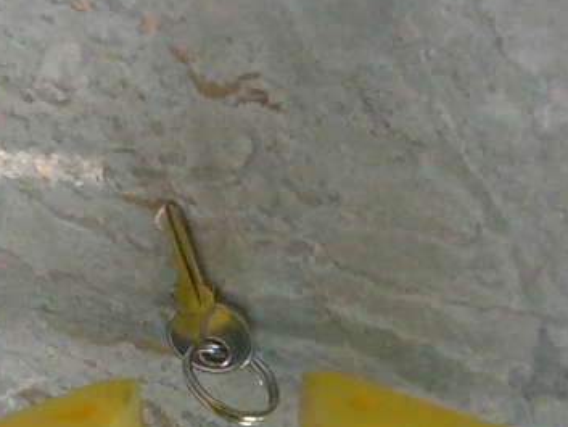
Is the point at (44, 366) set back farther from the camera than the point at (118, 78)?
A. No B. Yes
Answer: B
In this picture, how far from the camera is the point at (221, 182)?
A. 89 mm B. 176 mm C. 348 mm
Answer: A
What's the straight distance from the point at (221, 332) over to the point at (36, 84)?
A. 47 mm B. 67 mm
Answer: A
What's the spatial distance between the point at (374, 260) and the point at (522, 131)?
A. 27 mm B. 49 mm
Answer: A
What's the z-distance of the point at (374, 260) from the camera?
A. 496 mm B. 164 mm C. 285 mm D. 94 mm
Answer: D
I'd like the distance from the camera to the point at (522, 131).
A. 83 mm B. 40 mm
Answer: A
